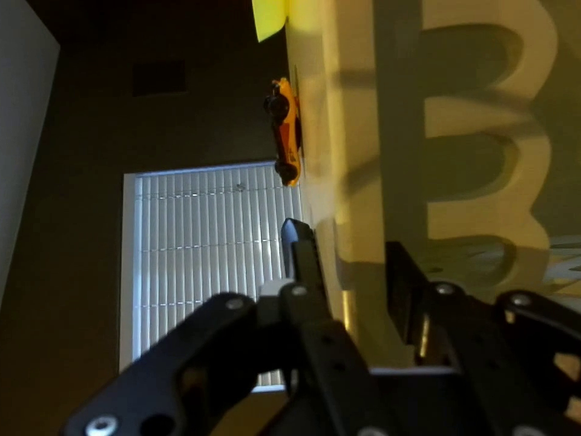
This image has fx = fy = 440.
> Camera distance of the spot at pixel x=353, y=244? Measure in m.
0.15 m
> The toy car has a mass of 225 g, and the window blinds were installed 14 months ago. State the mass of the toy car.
225 g
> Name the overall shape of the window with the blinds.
Rectangular
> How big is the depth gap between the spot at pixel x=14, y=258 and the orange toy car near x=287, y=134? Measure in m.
1.88 m
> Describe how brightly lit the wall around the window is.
Dim, mostly in shadow
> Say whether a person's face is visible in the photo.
No, none visible
